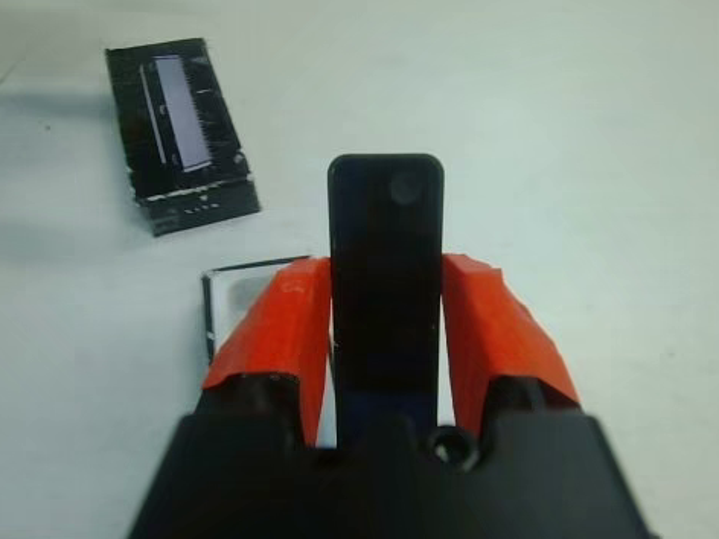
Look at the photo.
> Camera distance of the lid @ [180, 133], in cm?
24.1 cm
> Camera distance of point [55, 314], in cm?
21.3 cm
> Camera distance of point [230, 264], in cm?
23.0 cm
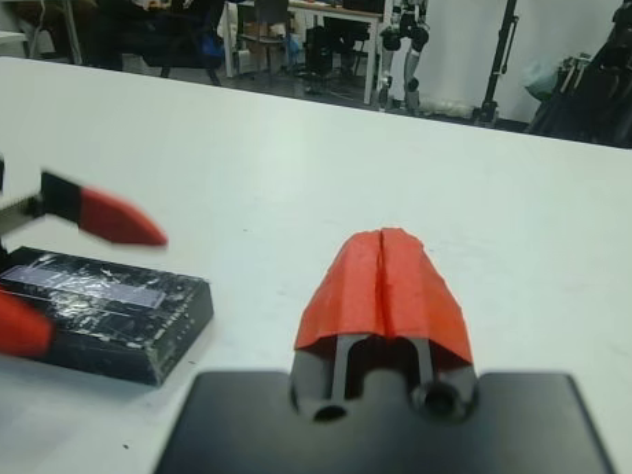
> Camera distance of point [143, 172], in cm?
42.6 cm
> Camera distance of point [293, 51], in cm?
342.9 cm
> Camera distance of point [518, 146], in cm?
56.8 cm
